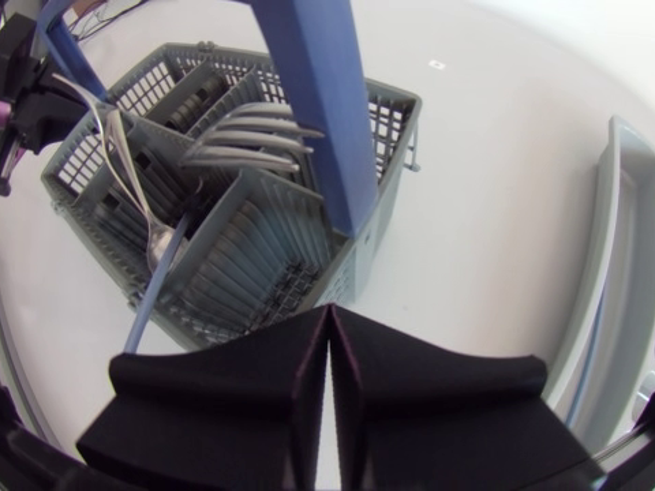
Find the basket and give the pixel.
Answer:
(236, 246)

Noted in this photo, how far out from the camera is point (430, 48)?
333 millimetres

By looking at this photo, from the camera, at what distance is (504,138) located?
0.27 meters

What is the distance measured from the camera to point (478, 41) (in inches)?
13.32

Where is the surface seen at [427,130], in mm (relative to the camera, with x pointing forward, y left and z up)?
(276, -97, 111)

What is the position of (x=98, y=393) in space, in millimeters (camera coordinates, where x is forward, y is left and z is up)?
(202, 208, -138)

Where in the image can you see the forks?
[250, 137]

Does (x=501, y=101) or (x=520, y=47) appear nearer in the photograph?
(x=501, y=101)

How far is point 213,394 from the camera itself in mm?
38

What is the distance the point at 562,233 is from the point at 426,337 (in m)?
0.16

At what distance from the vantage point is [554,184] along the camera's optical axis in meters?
0.24

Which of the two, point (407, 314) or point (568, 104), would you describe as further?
point (568, 104)

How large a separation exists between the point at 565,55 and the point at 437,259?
0.47m

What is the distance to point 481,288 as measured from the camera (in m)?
0.21

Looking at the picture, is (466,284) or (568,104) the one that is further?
(568,104)

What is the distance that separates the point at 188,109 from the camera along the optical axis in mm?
197

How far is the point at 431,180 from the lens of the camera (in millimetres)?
252

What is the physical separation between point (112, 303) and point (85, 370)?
7.7cm

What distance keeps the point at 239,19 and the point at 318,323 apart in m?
0.55
